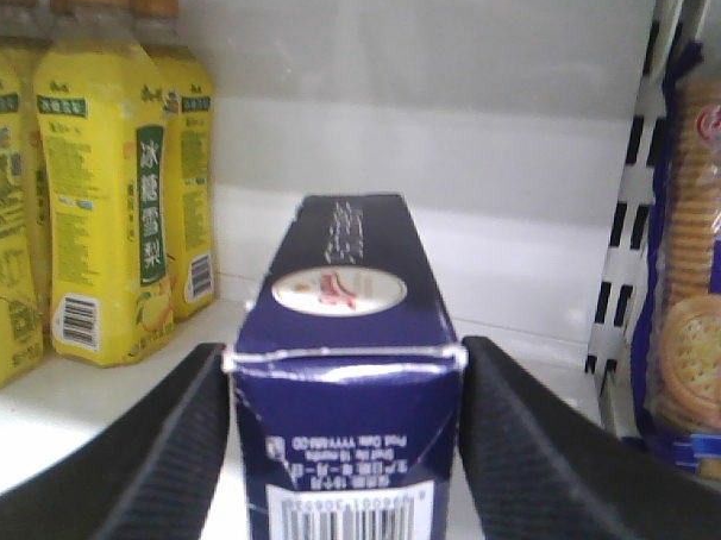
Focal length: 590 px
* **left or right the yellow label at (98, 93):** left
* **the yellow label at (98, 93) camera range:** 30.1 cm
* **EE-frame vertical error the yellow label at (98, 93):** up: 3.0 cm
